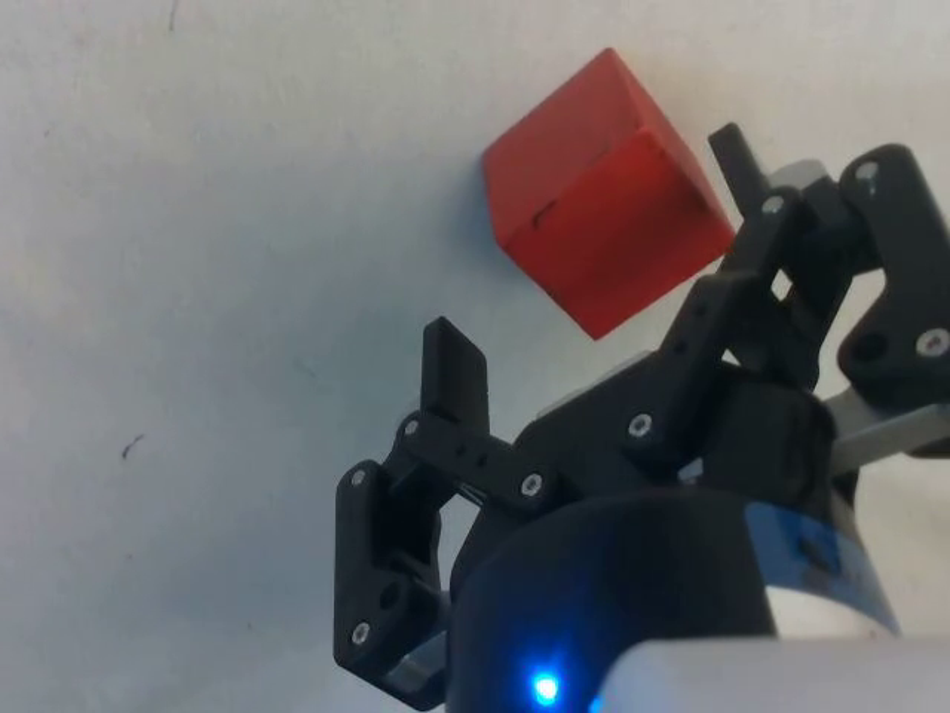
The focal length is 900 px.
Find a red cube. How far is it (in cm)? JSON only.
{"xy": [609, 214], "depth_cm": 23.8}
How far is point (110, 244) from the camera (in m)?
0.292
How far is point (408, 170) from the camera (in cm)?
28.2
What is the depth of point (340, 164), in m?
0.279
